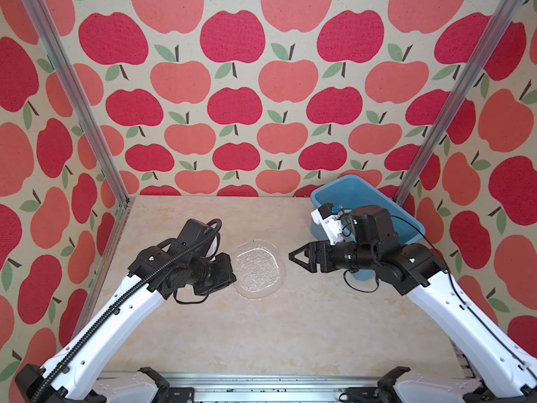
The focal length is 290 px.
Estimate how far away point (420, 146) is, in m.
1.072
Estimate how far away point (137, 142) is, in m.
1.074
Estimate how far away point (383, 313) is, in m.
0.914
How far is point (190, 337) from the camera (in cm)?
87.2
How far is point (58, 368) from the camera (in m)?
0.392
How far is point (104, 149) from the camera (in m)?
1.067
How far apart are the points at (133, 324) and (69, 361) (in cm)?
9.1
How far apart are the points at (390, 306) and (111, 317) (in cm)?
83.9
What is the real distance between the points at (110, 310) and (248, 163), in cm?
82.8
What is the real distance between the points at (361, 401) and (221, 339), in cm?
40.3
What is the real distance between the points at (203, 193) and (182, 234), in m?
0.747
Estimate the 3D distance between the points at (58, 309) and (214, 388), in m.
0.505
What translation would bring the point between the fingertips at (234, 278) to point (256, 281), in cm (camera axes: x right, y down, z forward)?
5.5, 0.8, 1.1
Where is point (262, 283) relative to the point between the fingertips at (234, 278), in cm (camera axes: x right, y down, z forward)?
7.2, 1.4, 1.2
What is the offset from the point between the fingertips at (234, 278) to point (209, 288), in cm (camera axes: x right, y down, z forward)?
-5.1, 0.4, -9.0
